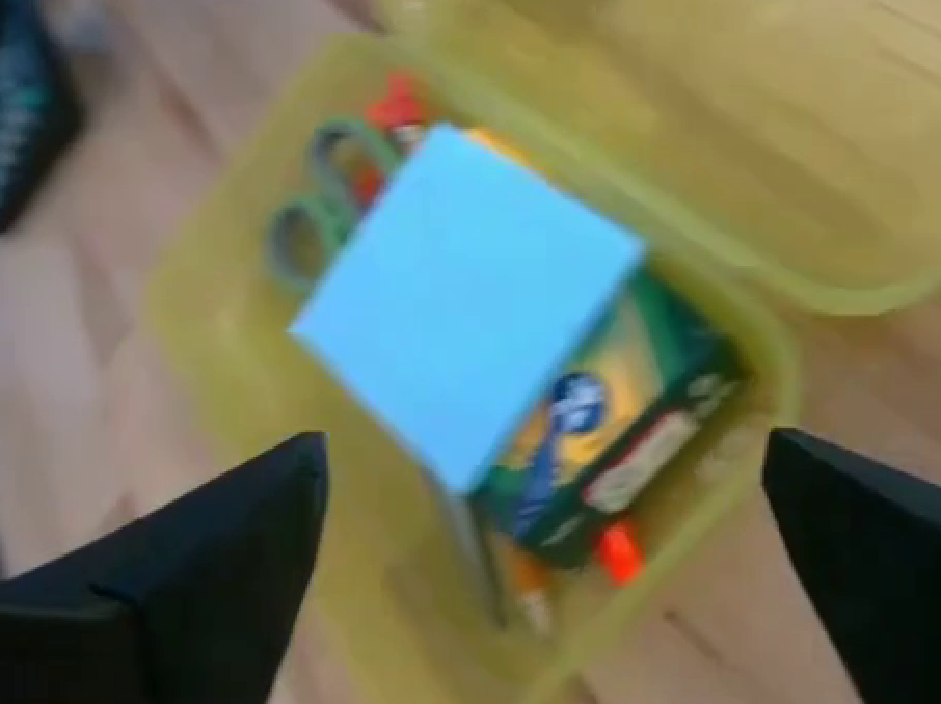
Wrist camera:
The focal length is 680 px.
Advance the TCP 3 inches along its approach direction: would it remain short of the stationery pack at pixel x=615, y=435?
nope
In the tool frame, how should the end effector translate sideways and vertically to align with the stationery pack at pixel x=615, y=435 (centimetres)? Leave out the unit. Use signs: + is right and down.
1.9, 2.2
